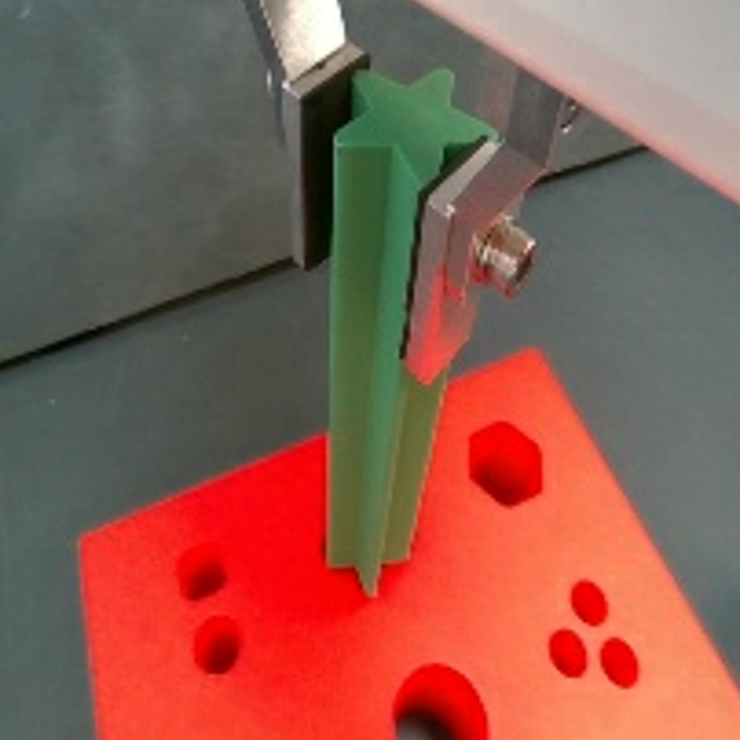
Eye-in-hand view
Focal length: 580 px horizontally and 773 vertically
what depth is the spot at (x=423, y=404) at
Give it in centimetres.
17.0
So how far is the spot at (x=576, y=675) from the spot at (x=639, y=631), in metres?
0.028
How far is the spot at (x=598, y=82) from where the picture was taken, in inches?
2.9
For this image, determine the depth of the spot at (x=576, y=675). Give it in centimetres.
22.8
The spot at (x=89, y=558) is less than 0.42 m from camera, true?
yes
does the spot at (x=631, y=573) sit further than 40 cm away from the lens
no
